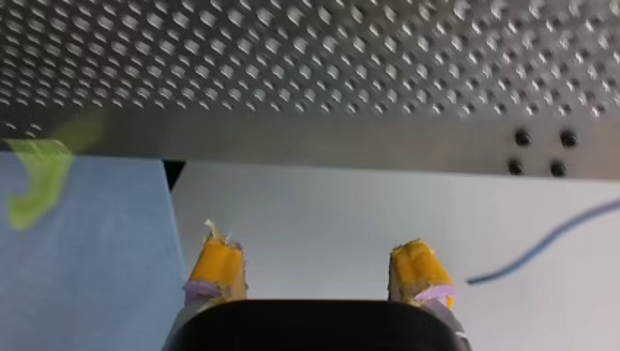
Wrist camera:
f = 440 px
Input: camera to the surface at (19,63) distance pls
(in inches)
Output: 14.2 in
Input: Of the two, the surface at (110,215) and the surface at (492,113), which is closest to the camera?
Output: The surface at (492,113)
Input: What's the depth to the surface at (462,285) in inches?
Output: 30.3 in
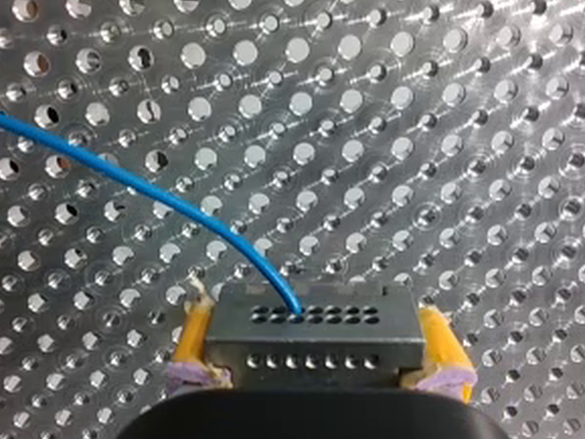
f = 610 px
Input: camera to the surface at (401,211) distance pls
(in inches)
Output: 10.0 in
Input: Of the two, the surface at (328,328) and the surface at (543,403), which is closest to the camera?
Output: The surface at (328,328)
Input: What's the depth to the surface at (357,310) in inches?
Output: 6.0 in
